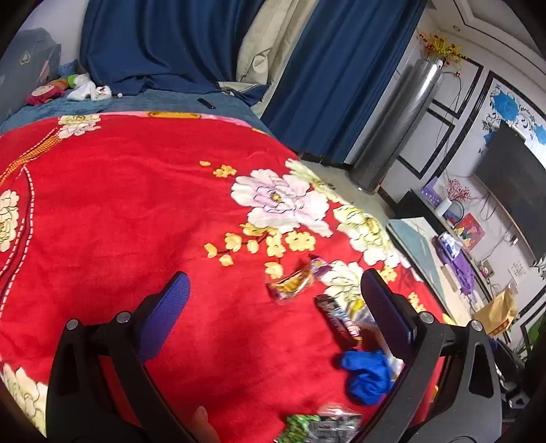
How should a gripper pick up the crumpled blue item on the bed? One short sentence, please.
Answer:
Pinch it gently around its bunched middle and lift it straight up.
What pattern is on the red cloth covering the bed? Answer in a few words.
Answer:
Large pale and yellow flowers
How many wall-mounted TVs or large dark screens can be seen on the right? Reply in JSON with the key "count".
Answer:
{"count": 1}
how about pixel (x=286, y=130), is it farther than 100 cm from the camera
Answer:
Yes
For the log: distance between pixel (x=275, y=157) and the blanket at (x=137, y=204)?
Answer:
29.6 cm
